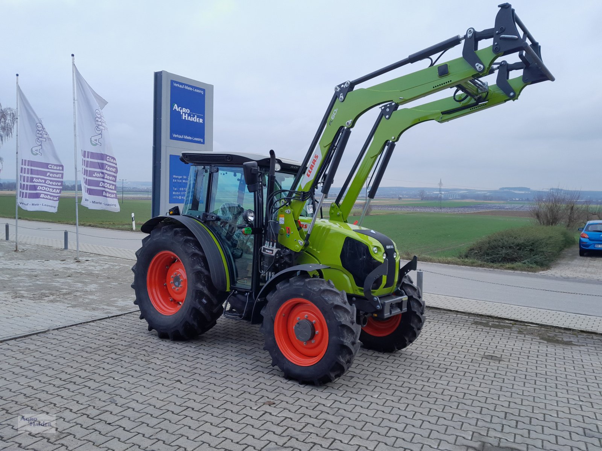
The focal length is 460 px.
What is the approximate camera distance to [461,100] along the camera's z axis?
5.23m

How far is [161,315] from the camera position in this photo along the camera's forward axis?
5992mm

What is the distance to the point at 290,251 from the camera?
17.6 feet

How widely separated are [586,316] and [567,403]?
4.66m

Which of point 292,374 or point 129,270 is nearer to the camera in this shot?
point 292,374

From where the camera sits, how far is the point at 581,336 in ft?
22.9

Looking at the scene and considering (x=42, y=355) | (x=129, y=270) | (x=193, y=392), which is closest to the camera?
(x=193, y=392)

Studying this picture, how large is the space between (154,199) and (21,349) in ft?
13.2

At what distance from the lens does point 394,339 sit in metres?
5.69

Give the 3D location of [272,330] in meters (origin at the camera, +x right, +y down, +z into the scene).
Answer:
(-0.31, 1.12, 4.86)

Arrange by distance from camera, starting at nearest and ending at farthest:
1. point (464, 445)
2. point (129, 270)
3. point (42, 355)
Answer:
point (464, 445), point (42, 355), point (129, 270)

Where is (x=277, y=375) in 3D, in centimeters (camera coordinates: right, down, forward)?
(-25, 160, 486)

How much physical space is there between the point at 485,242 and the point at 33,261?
15.1 m

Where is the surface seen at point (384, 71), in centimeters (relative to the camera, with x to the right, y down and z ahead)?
(93, -171, 506)

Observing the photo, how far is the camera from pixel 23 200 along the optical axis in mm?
12797

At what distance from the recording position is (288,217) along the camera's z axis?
5.39 m

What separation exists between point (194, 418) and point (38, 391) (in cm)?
158

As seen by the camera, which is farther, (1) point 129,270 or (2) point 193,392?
(1) point 129,270

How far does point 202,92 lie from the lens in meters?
9.48

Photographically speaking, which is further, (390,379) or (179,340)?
(179,340)

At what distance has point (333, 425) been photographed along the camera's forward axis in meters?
3.77

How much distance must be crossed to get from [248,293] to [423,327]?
2.97 meters

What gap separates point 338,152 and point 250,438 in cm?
313
